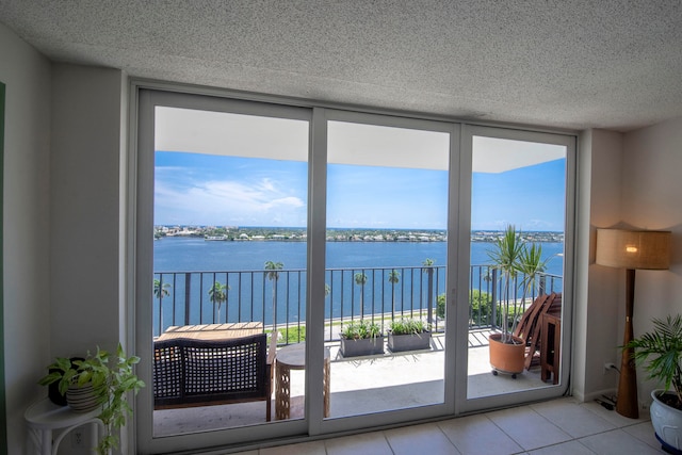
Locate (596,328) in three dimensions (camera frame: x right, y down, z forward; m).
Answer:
(2.34, 0.93, 2.66)

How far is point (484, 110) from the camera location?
223cm

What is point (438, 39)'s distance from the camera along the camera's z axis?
1383 mm

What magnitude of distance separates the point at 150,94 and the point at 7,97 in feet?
2.23

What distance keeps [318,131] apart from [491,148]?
5.10 feet

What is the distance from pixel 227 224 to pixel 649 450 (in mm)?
3377

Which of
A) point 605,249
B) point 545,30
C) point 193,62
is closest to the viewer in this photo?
point 545,30

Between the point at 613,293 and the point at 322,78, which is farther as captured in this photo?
the point at 613,293

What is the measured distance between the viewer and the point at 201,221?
2018mm

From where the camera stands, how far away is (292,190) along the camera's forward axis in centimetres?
214

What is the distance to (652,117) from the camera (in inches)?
92.3

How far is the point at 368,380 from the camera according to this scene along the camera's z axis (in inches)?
96.4

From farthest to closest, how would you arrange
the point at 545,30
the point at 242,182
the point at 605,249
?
1. the point at 605,249
2. the point at 242,182
3. the point at 545,30

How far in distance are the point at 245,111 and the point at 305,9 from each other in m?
0.99

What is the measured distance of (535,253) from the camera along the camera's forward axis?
2.66 meters

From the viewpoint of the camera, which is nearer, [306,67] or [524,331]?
[306,67]

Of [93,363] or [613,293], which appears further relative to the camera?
[613,293]

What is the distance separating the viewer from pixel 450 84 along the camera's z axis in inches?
72.0

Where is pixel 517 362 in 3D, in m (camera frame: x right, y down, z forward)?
(1.65, 1.26, 2.71)

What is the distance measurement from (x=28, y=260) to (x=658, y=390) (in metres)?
4.27

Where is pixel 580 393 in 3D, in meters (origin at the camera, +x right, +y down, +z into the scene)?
(2.19, 1.52, 2.66)

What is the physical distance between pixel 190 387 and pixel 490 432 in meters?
2.25

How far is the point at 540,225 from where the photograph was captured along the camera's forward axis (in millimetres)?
2668
